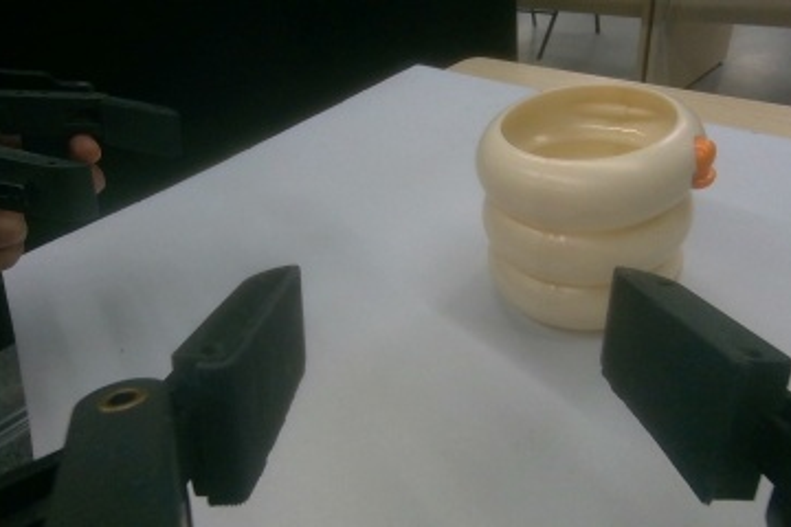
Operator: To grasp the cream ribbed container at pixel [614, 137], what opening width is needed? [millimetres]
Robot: 94 millimetres.
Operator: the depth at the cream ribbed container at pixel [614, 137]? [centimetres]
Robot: 26.4 centimetres.
